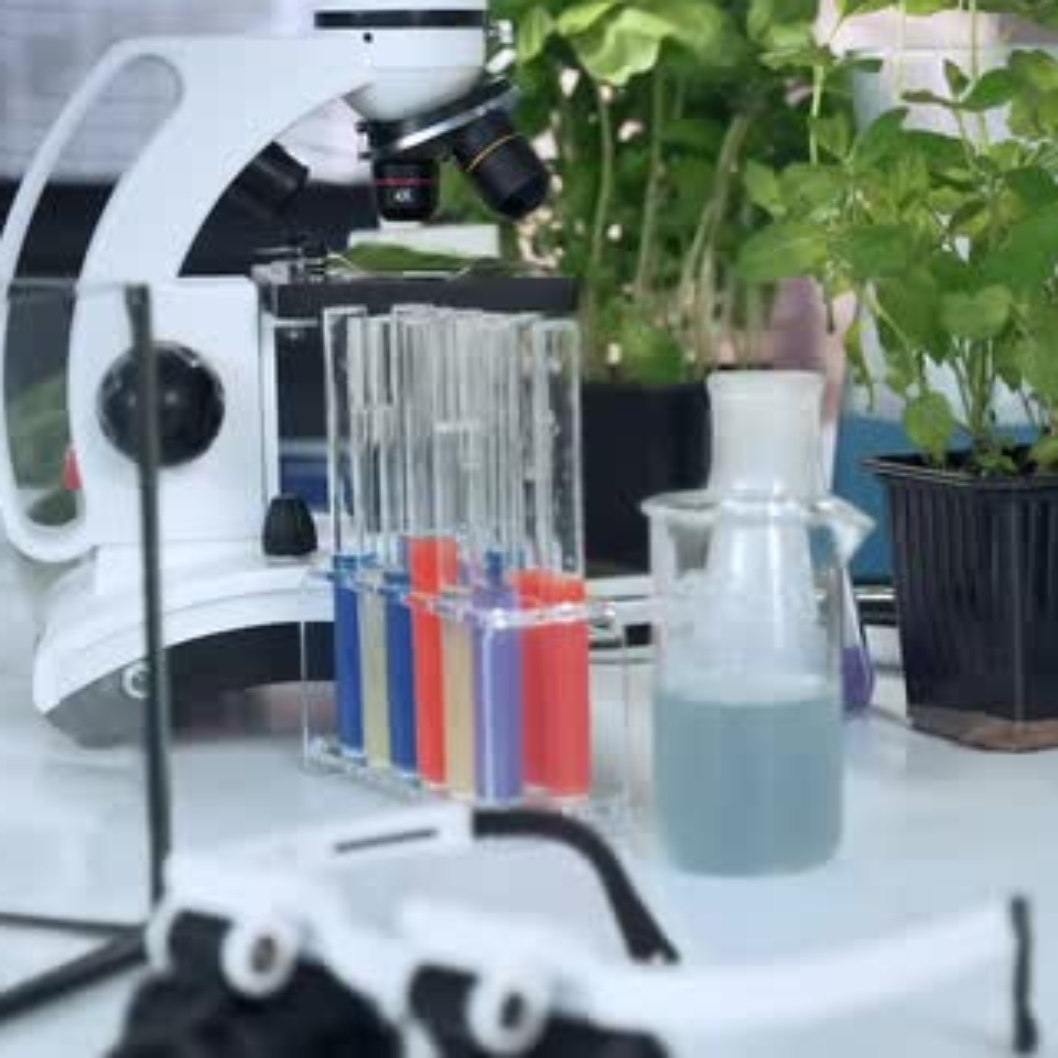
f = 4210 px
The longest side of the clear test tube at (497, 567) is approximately 0.5 feet.
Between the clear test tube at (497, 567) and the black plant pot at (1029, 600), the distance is 0.6 feet.
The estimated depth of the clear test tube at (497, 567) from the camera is 4.2 feet.
